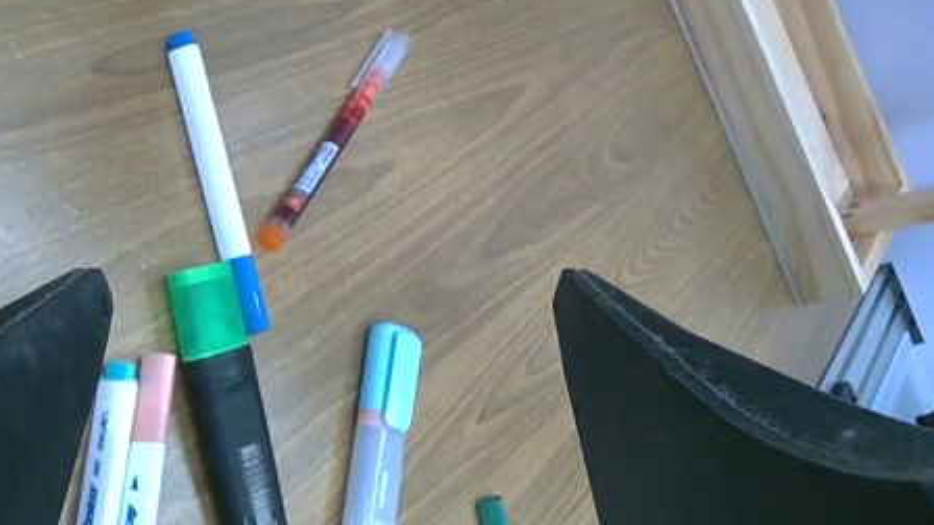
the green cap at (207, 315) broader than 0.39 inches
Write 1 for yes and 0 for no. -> 1
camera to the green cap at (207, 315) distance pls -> 11.6 inches or so.
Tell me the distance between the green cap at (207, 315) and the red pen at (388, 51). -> approx 6.9 inches
